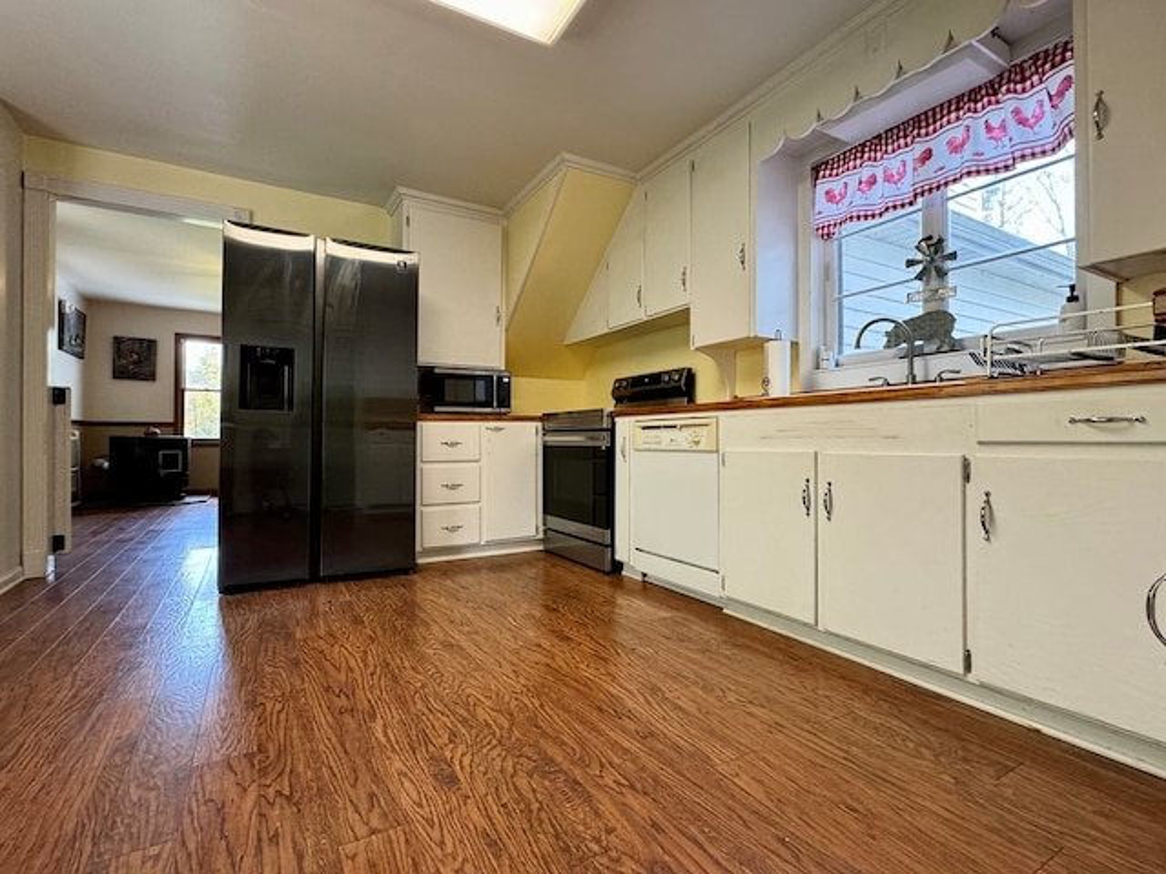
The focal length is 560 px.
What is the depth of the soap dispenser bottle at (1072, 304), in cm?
164.0
